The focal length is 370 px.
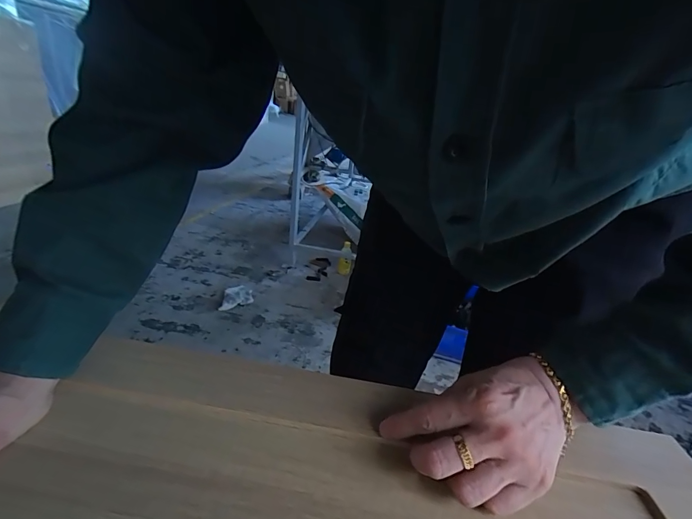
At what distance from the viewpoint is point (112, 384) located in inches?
10.87

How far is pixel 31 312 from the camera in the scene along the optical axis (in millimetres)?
245

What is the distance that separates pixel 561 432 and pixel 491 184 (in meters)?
0.176

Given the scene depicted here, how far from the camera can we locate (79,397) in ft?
0.884

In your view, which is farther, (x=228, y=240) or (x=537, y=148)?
(x=228, y=240)

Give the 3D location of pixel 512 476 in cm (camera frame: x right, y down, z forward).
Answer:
(10.0, 13.0, 22.0)

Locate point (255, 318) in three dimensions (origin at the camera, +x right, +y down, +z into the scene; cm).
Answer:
(-36.0, 23.4, 145.7)

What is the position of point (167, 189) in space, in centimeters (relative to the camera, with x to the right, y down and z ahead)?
(-14.4, -5.7, 29.7)

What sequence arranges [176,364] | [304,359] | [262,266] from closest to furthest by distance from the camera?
[176,364] → [304,359] → [262,266]

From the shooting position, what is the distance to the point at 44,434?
24.2 centimetres

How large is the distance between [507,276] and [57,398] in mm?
364

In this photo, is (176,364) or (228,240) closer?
(176,364)

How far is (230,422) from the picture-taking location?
265 mm

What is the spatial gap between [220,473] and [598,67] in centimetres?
29.0

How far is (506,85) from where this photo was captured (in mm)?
162

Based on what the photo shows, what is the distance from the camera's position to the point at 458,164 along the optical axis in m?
0.193

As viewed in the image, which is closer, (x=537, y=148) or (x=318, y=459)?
(x=537, y=148)

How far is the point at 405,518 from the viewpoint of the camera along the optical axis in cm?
22.1

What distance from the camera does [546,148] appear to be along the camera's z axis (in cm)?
17.0

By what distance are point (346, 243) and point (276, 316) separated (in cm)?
56.9

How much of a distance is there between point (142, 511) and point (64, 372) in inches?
4.81

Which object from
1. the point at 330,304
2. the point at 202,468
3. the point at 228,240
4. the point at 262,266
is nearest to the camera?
the point at 202,468

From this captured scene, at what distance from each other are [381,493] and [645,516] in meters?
0.178
